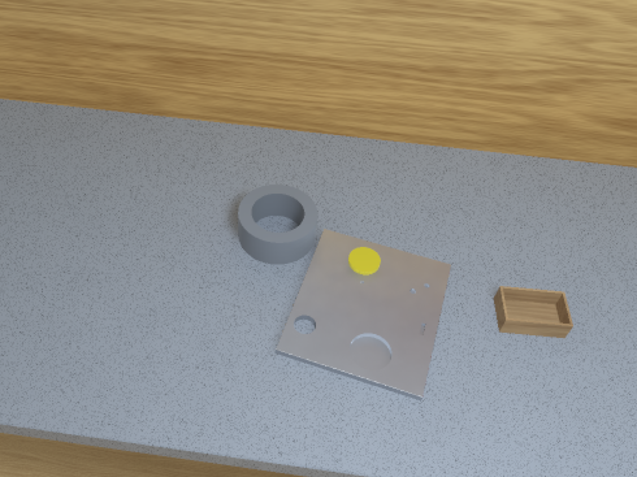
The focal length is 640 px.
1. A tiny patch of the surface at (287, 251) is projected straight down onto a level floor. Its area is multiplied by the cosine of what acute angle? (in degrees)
90
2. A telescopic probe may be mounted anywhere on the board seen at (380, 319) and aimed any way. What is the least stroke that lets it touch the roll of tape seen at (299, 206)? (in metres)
0.007
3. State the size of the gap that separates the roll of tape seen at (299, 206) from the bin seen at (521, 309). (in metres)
0.261
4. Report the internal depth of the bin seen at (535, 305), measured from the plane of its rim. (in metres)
0.026
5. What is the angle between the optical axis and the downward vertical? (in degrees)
41
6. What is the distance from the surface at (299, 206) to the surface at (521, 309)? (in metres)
0.337
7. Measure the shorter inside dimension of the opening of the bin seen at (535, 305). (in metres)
0.049
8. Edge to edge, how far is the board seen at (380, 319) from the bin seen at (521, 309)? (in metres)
0.065
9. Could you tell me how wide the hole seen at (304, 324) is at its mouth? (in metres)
0.029
